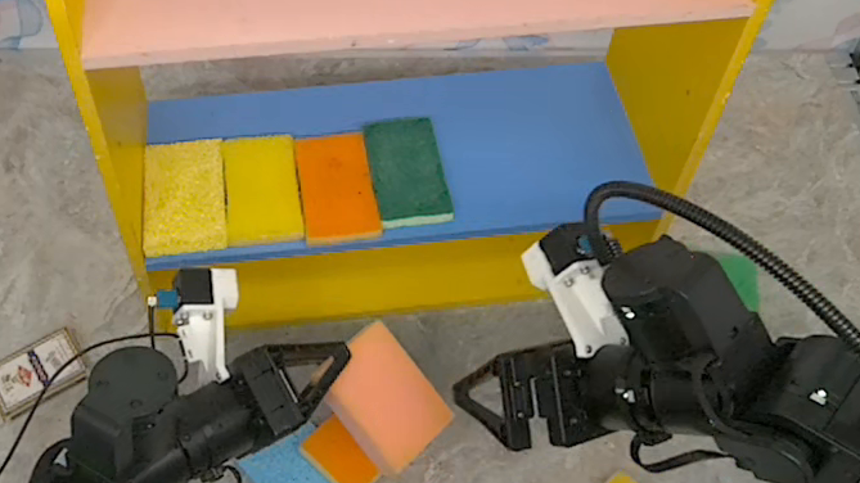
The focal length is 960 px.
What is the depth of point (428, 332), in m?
0.986
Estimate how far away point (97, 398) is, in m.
0.609
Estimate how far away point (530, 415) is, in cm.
65.3
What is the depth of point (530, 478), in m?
0.891
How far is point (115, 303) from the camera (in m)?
1.006
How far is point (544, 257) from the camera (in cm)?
69.3
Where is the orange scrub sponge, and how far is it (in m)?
(337, 186), 0.908 m
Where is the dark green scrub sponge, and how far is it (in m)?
(410, 190), 0.898 m
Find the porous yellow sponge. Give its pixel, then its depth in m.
(184, 183), 0.908 m
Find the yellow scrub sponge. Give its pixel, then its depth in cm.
(261, 186), 90.1 cm
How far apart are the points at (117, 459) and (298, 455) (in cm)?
30.4
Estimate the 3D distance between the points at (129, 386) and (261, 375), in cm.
10.9
